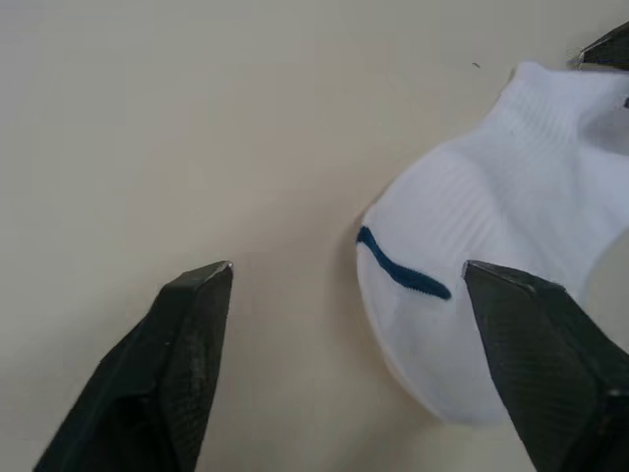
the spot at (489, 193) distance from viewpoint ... 0.152 metres
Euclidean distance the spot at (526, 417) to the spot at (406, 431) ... 0.039 metres
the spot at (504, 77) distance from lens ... 0.201 metres
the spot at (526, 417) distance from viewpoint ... 0.072 metres
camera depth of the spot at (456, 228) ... 0.138 metres
